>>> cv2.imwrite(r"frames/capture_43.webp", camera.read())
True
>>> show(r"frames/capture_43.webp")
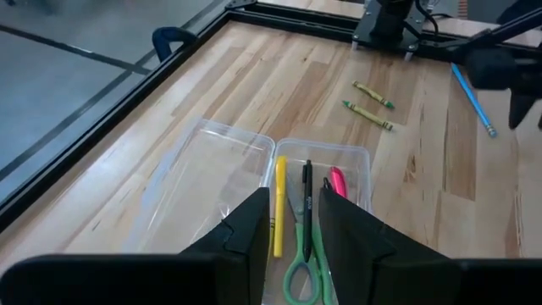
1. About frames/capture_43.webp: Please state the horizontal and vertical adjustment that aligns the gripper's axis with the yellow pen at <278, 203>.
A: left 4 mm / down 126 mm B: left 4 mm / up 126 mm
A: left 4 mm / down 126 mm
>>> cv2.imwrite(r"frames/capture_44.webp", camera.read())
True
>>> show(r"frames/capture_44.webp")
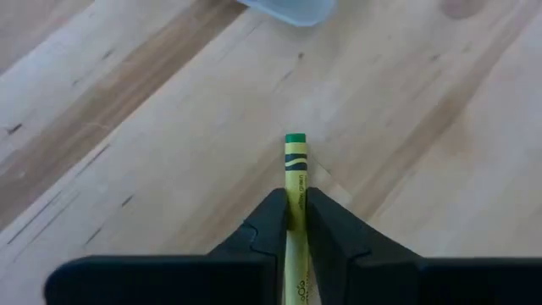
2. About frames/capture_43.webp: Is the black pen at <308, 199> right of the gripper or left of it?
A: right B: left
A: right
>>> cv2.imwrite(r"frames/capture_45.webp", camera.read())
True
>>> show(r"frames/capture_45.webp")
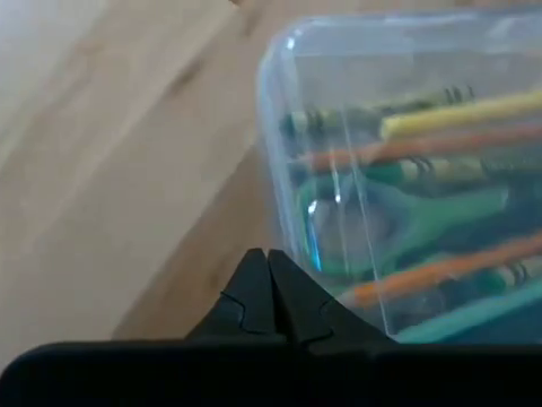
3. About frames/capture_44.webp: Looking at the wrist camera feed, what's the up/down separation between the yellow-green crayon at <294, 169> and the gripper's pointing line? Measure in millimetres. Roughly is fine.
Up 16 mm.
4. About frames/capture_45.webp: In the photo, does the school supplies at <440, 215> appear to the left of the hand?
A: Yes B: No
B: No
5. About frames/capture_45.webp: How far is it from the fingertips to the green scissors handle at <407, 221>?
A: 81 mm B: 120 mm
A: 81 mm
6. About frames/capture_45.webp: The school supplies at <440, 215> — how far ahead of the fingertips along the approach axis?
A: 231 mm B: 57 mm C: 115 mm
B: 57 mm
